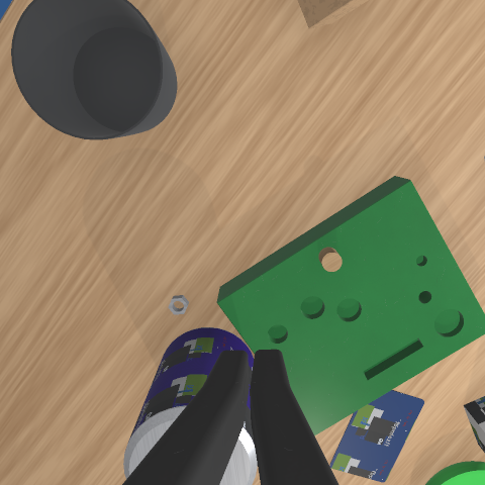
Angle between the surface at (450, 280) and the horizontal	0°
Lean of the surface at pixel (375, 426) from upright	90°
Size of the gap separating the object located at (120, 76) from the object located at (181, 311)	120mm
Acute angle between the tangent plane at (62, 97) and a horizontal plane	86°
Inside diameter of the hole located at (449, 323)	22mm
